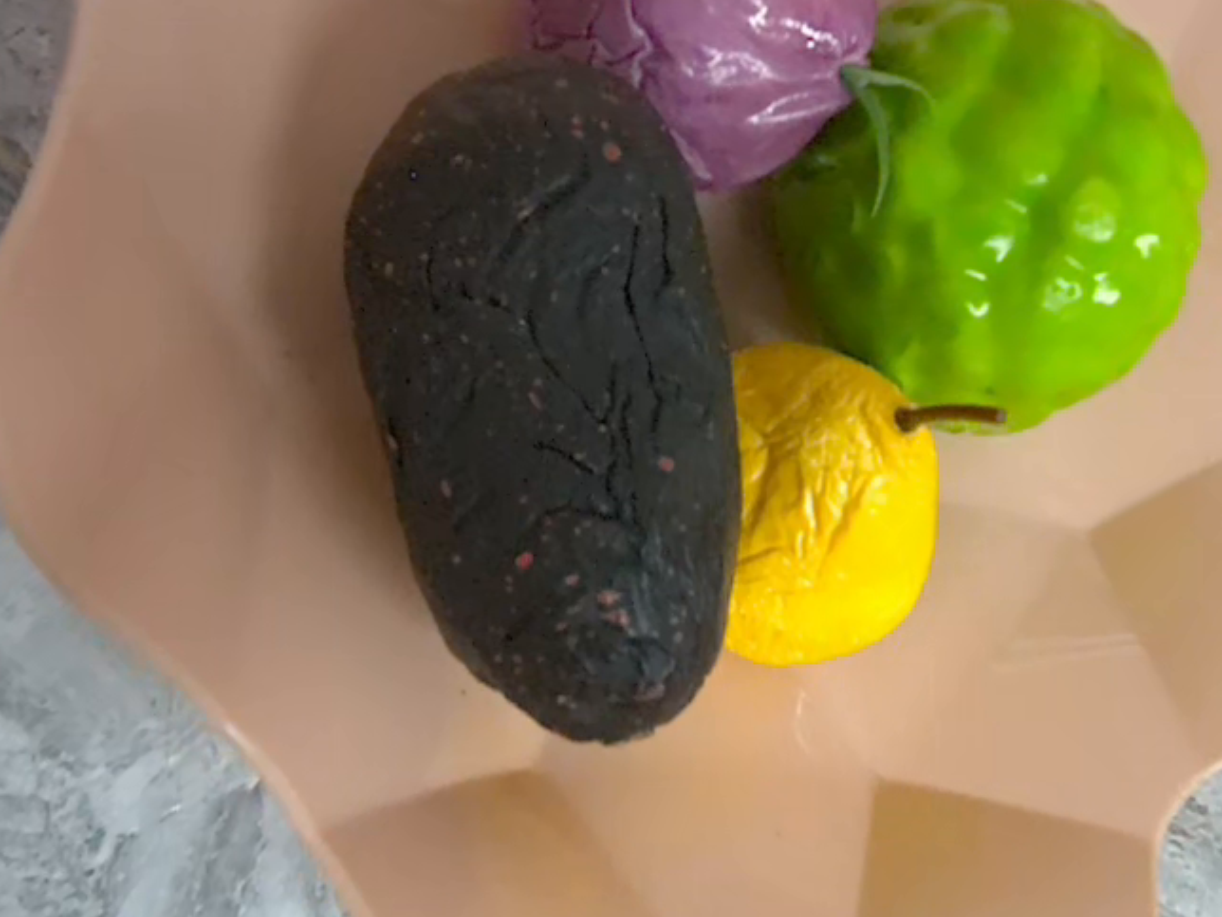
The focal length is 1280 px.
how far between the dark avocado @ 534,295 and the peach fruit bowl @ 864,864
Tell me briefly.
Best guess: 0.11 m.

How wide must the gripper open to fit around the dark avocado? Tell me briefly.
Around 0.05 m across.

Estimate the distance from the camera to the dark avocado. Tell me briefly.
Roughly 0.17 m from the viewpoint.

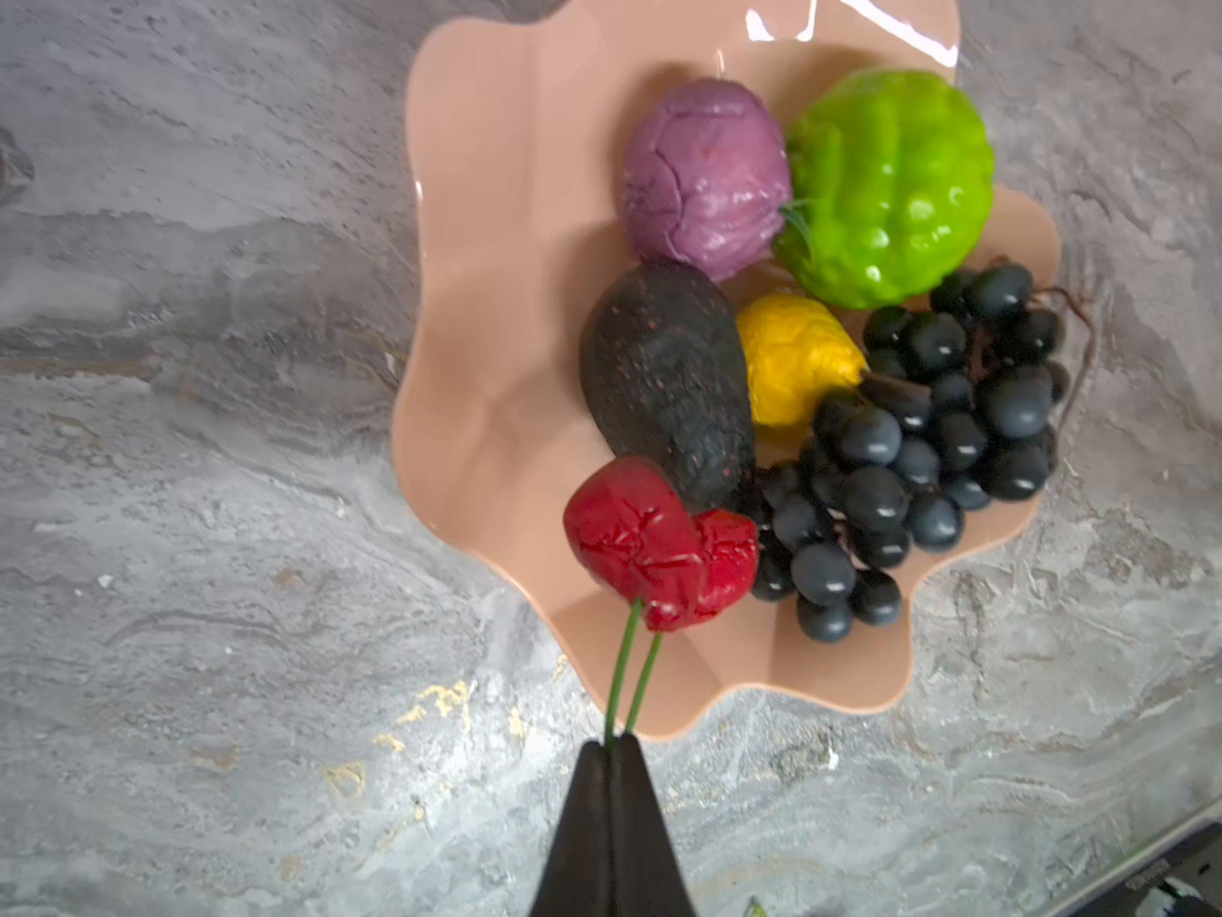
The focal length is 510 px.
how far between the yellow fruit @ 803,358 and the bumpy green fruit @ 890,150
Tell me briefly.
Best guess: 0.06 m.

How wide must the gripper open to fit around the bumpy green fruit @ 890,150? Tell me briefly.
Around 0.06 m across.

Estimate the distance from the camera to the yellow fruit @ 803,358. Tell me briefly.
Roughly 0.18 m from the viewpoint.

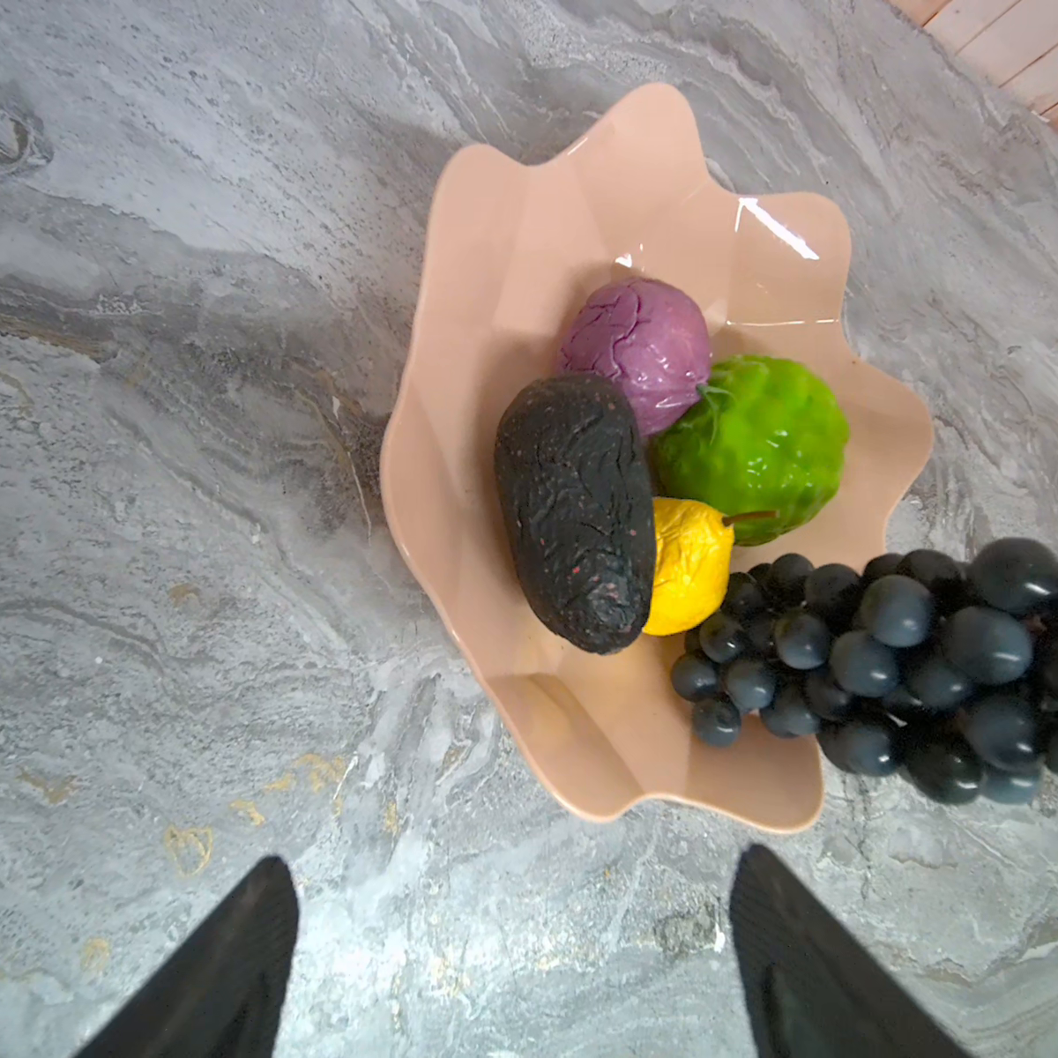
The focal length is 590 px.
how far between the avocado @ 573,482 and the bumpy green fruit @ 756,446
Tell me briefly.
Best guess: 0.08 m.

Estimate the distance from the camera to the bumpy green fruit @ 756,446. Tell me briefly.
Roughly 0.22 m from the viewpoint.

